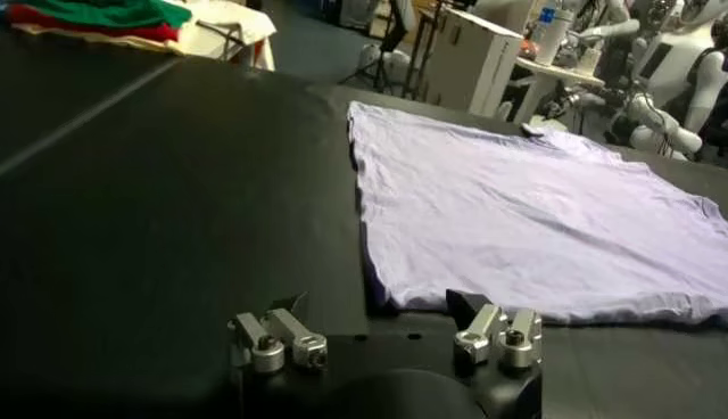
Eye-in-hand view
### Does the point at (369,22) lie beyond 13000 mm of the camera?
No

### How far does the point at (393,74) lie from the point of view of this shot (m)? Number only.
3.691

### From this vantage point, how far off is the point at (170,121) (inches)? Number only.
16.6

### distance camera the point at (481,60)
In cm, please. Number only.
133.4

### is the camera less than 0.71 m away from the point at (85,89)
Yes

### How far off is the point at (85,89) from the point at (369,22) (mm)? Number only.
5748

